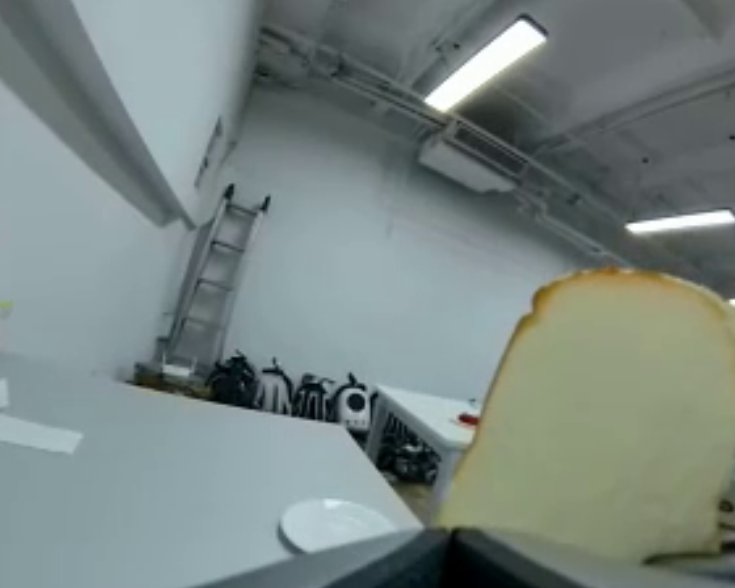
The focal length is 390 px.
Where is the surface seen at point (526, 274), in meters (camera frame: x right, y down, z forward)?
(1.796, -0.247, 4.274)

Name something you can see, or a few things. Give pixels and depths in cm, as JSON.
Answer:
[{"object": "bread", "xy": [607, 426], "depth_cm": 12.7}, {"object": "plate", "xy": [337, 521], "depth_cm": 45.8}]

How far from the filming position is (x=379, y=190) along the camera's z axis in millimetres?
3832

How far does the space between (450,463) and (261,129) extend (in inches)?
134.51

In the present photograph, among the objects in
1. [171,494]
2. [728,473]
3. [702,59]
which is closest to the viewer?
[728,473]

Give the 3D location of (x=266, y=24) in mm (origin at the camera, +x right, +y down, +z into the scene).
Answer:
(-786, -1974, 2672)

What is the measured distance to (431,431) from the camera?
1.13m

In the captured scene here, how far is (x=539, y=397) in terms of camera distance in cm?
14.8

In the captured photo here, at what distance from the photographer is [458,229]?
406.4 centimetres

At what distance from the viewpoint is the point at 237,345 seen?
11.090 feet

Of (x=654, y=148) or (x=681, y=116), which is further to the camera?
(x=654, y=148)

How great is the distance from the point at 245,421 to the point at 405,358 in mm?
3097

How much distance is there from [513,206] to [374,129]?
1767 millimetres

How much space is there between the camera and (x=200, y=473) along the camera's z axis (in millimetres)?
512

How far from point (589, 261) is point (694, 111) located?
2389mm

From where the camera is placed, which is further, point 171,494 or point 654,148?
point 654,148

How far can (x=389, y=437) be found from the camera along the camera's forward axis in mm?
2881

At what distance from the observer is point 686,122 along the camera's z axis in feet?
8.73
